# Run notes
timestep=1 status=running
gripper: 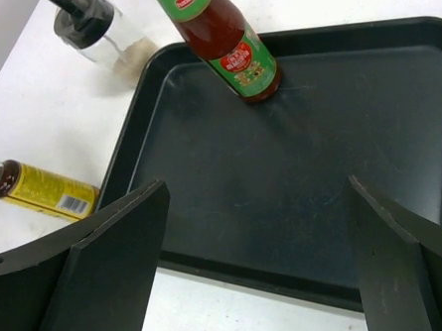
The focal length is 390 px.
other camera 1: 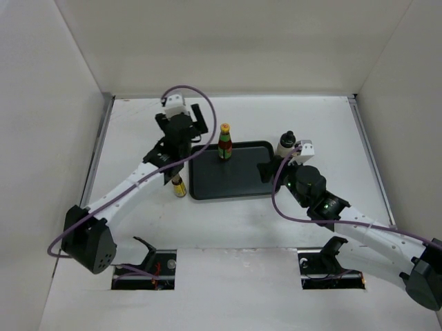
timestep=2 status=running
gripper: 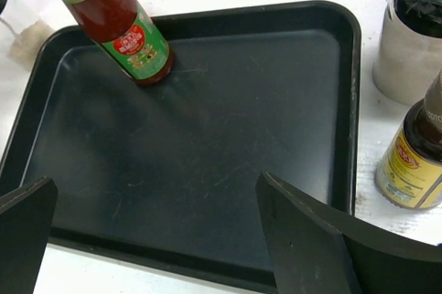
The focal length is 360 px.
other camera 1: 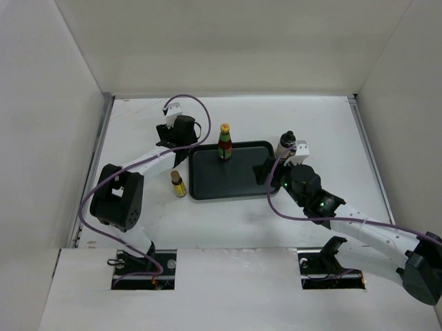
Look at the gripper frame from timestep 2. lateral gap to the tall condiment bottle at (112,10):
3.6cm left.
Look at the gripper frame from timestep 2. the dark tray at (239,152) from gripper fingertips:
17.3cm.
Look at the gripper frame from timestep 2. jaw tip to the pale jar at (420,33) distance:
17.4cm.
